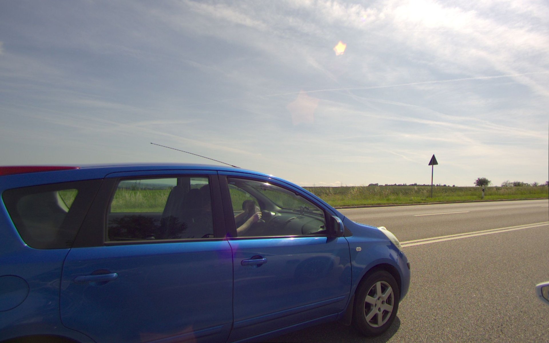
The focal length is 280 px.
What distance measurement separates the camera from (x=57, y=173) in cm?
186

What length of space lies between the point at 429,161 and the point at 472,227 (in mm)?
12823

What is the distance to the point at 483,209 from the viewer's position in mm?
13397

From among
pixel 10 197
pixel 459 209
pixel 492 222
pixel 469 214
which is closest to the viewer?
pixel 10 197

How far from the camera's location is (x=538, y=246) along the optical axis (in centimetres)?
628

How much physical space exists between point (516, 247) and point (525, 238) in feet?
4.62

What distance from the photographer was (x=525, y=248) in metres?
6.02

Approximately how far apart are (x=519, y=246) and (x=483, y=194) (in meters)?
19.2

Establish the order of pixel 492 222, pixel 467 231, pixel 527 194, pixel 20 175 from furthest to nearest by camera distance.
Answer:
pixel 527 194
pixel 492 222
pixel 467 231
pixel 20 175

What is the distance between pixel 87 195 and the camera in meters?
1.69

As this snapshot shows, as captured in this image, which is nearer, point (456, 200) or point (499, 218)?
point (499, 218)

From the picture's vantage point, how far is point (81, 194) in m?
1.68

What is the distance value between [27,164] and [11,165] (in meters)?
0.37

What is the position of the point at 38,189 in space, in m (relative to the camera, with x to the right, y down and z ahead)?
(-1.30, 0.09, 1.54)

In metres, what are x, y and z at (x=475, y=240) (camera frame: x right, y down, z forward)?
(4.72, 1.52, 6.67)

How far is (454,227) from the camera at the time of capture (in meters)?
8.44

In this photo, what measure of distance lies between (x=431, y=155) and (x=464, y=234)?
14160mm

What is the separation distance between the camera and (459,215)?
36.5 feet

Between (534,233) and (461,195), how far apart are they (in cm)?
1471

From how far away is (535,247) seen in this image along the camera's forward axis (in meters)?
6.11

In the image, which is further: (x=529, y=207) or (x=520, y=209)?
(x=529, y=207)

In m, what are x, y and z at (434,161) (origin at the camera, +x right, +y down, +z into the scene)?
(10.96, -0.82, 19.57)

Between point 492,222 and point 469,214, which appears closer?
point 492,222
